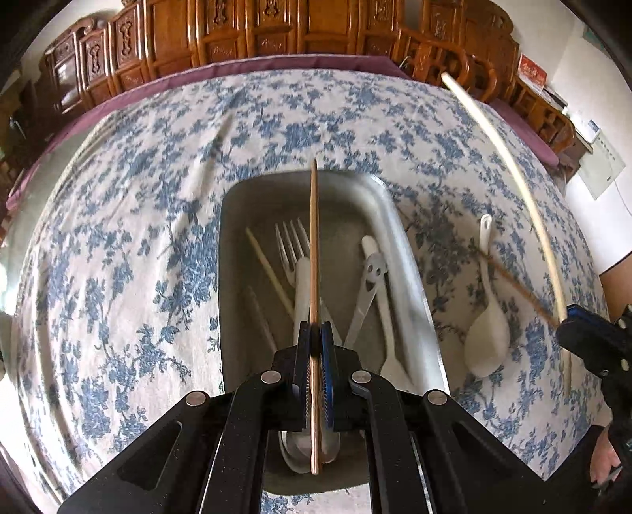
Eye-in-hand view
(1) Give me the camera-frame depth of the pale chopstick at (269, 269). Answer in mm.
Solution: Around 191mm.
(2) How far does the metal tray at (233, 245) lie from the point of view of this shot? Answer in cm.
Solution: The camera is 17.4cm from the metal tray at (233, 245).
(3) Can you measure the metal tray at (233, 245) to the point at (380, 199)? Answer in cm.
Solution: It comes to 11.8cm.
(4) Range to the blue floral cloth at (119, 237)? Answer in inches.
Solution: I'd estimate 7.9in.
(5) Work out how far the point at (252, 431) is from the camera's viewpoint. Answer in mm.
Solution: I'd say 53mm.
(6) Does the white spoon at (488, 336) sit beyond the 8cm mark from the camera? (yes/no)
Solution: yes
